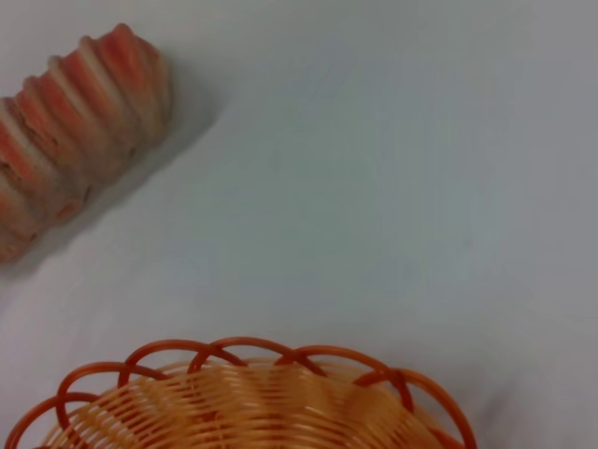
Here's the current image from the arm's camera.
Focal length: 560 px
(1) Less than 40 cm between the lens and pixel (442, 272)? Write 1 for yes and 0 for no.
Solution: 1
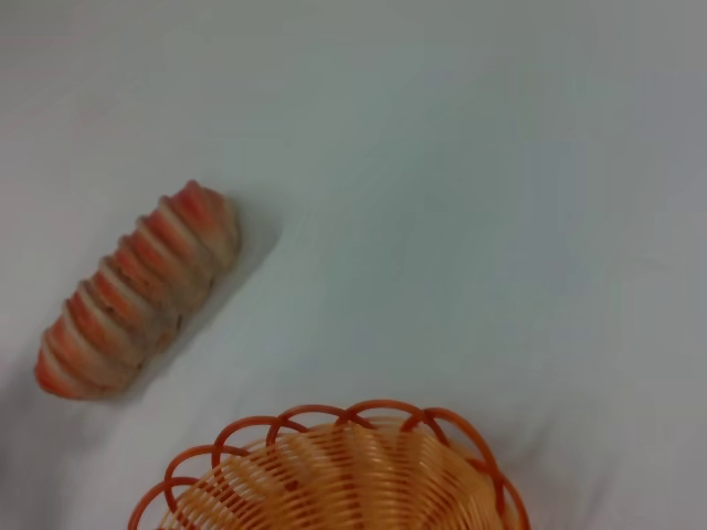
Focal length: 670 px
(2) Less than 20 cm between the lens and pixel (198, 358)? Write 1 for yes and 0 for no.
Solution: 0
